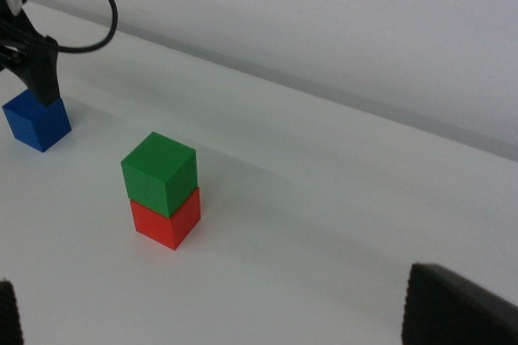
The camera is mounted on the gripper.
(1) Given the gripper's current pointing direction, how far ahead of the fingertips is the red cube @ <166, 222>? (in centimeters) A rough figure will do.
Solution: Something like 34 centimeters.
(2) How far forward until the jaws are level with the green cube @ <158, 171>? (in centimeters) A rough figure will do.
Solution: 32 centimeters.
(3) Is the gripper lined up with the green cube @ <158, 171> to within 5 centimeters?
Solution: no
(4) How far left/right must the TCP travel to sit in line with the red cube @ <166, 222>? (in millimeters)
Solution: 32 millimeters to the left or so.
